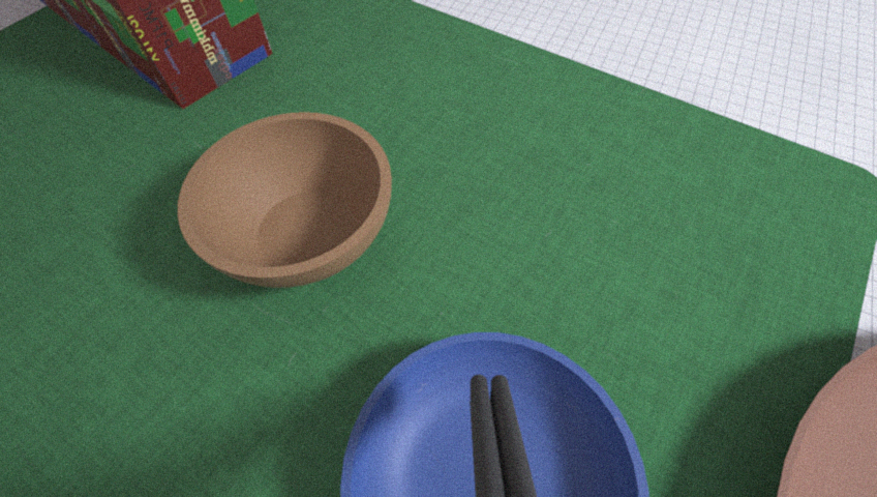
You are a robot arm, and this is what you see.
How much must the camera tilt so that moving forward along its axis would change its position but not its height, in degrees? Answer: 58
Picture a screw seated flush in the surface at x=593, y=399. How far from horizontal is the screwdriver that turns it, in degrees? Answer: 23
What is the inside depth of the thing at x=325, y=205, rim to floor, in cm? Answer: 3.1
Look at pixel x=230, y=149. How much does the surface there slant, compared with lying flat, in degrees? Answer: 82
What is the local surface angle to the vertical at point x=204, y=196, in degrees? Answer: 14
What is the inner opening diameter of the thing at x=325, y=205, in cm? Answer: 7.5
